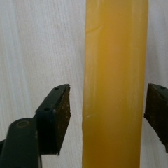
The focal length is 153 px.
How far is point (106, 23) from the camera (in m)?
0.06
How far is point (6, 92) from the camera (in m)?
0.15
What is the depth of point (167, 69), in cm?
13.7
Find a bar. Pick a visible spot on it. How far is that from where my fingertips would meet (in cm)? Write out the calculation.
Where the fingertips would meet: at (108, 94), depth: about 11.4 cm
Bar: at (115, 52), depth: about 6.3 cm
Forward = object depth - fingertip depth = 6.3 - 11.4 = -5.1 cm
Right of the fingertips: about -0.1 cm
Down from the fingertips: about -2.1 cm
Straight-line distance = sqrt(forward^2 + right^2 + down^2) = sqrt((-5.1)^2 + (-0.1)^2 + (-2.1)^2) = 5.5 cm
